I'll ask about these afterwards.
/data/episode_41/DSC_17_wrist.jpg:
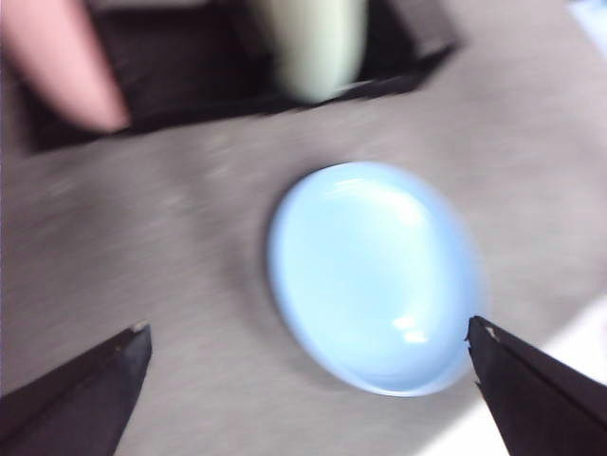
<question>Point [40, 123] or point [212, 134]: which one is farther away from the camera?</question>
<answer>point [212, 134]</answer>
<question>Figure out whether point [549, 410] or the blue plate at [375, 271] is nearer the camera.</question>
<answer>point [549, 410]</answer>
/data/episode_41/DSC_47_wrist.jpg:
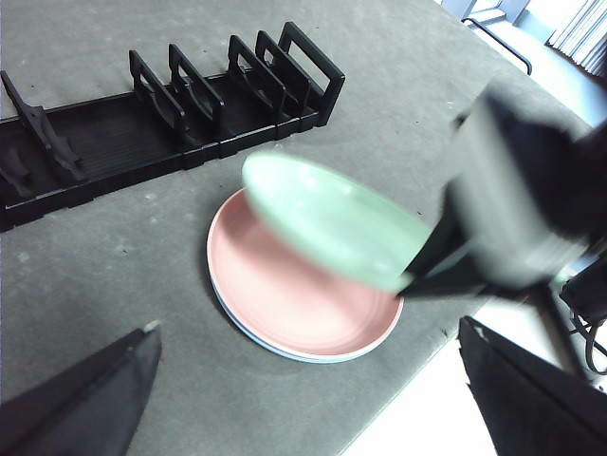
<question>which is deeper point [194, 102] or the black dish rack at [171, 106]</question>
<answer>point [194, 102]</answer>
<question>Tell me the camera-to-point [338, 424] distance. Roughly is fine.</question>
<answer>37 centimeters</answer>
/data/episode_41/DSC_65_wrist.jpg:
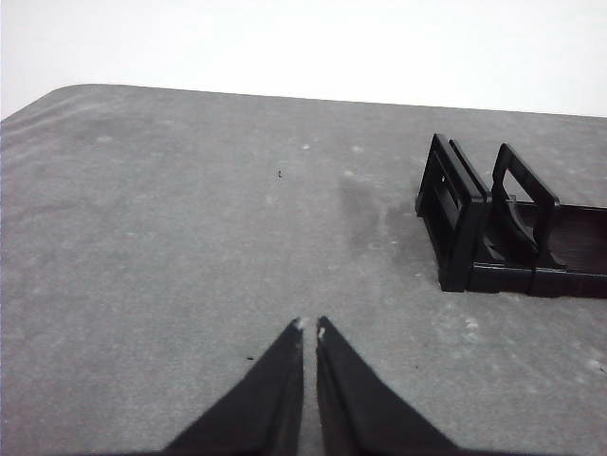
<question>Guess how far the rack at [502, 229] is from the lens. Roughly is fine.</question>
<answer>38 centimeters</answer>
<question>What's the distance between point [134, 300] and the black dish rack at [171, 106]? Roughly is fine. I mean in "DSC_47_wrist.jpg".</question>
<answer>19 centimeters</answer>
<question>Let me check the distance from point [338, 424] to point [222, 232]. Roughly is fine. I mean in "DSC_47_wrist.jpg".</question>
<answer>20 centimeters</answer>
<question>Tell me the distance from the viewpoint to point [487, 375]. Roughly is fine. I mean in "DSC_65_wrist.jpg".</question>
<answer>26 centimeters</answer>
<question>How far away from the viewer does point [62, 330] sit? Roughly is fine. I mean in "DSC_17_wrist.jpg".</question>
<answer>28 centimeters</answer>
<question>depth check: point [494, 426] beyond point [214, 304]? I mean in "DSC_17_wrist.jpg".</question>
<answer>yes</answer>
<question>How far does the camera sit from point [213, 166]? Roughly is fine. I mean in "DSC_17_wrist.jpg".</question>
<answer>36 centimeters</answer>
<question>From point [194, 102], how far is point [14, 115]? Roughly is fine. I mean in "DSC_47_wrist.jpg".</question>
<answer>19 centimeters</answer>
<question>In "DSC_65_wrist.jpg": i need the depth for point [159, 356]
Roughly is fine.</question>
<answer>25 centimeters</answer>
